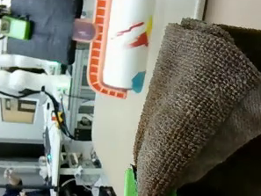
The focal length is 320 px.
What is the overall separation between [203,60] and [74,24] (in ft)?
0.860

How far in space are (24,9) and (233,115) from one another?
318mm

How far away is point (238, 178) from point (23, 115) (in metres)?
3.010

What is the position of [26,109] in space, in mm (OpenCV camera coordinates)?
(-985, 110, 2925)

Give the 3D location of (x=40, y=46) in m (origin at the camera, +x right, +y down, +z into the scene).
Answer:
(-0.106, -0.061, 0.365)

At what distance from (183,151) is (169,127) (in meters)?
0.010

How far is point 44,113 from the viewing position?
2.870 m

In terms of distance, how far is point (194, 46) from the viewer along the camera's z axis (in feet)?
0.383

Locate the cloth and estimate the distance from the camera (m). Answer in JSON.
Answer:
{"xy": [218, 103], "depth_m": 0.110}

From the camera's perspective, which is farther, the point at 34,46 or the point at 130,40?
the point at 34,46

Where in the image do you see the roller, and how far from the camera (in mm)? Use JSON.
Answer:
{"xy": [120, 41], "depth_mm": 325}

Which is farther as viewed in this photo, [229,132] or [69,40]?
[69,40]

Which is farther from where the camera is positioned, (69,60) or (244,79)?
(69,60)

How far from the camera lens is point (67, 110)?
6.978 feet

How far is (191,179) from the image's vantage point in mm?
117

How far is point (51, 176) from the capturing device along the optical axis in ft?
7.675

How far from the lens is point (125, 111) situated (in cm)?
61.1

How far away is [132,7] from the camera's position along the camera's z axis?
0.313 meters

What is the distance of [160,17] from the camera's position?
379 millimetres
